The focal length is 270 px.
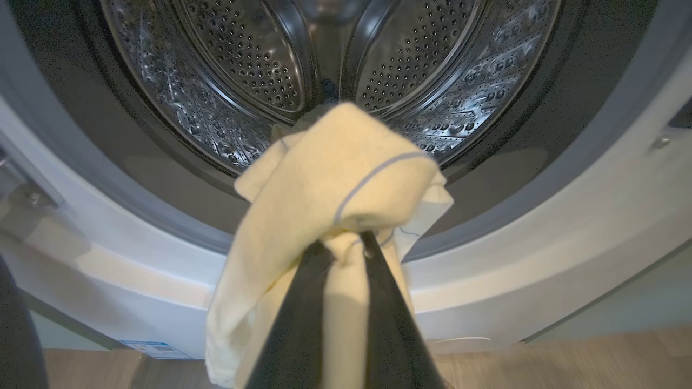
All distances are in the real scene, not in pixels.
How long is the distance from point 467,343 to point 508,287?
0.799 feet

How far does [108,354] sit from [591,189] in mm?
711

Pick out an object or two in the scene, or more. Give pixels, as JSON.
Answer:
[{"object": "drum", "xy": [243, 54]}, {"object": "clothes", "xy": [335, 178]}]

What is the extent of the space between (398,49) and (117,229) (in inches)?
18.08

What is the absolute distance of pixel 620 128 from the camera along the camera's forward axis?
144 mm

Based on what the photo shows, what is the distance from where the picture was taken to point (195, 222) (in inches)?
7.71

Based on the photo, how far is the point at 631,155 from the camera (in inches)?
6.39

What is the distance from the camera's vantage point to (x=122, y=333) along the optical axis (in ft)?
1.05

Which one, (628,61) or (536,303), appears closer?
(628,61)

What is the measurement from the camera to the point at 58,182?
158mm

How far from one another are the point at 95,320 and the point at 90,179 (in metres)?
0.24

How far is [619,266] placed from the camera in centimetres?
24.2

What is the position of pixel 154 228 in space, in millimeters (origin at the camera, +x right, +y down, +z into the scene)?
(-143, 30, 197)

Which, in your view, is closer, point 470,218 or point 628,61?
point 628,61

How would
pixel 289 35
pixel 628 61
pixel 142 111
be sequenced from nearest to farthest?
pixel 628 61, pixel 142 111, pixel 289 35

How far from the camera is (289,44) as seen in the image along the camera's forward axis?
0.44 metres

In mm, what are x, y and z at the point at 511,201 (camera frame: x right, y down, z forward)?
(123, 10, 192)

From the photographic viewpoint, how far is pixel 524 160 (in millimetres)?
192
